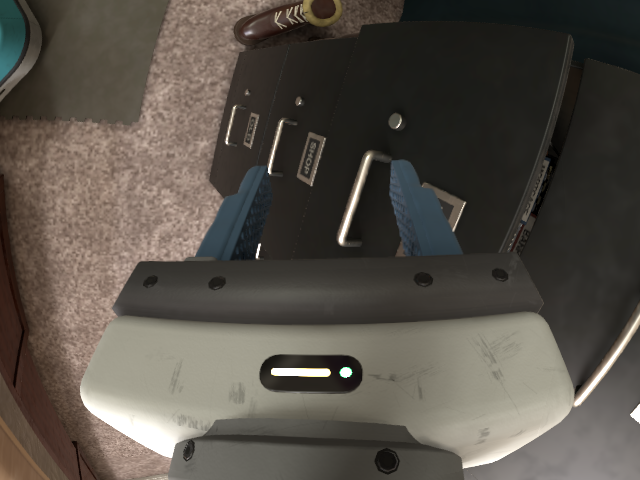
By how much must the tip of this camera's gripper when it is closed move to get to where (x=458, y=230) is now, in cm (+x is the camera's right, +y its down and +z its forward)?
(12.1, 2.3, 10.6)

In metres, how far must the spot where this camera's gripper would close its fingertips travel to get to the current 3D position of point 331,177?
0.261

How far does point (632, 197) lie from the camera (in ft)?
0.533

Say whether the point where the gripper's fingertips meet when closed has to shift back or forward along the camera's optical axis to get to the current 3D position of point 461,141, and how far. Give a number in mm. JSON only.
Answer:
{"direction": "forward", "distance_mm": 100}

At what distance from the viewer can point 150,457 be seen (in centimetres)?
152.1

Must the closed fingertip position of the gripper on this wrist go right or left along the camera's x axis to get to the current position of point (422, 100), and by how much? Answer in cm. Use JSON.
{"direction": "right", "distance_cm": 10.2}

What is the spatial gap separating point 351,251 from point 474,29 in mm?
291

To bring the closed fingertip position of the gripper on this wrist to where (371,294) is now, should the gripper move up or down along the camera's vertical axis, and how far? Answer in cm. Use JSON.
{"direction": "down", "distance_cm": 4.4}

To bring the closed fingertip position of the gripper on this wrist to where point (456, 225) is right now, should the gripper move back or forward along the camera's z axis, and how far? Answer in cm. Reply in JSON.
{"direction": "forward", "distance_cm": 10.6}

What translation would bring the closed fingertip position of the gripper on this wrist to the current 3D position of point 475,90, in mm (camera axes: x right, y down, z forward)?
(139, -107, 83)

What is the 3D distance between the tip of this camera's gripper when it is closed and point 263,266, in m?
0.093

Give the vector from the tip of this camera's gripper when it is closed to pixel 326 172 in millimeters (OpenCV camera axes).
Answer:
(4, -61, 264)

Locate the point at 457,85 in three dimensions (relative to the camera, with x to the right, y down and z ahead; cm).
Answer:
(13.4, -15.0, 25.9)

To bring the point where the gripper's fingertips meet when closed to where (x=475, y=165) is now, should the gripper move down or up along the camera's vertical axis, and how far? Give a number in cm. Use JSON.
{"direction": "up", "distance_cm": 3.5}

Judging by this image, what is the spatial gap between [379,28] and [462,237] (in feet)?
0.937

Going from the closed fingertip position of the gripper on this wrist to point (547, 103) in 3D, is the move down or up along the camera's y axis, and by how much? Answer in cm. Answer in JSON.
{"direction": "up", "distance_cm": 7.9}

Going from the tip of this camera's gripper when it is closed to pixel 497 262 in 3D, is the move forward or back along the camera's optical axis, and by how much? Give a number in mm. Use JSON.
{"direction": "back", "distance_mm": 88}

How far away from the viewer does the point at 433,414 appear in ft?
0.149

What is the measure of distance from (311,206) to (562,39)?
1.235 ft

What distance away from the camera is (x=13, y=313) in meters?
0.689
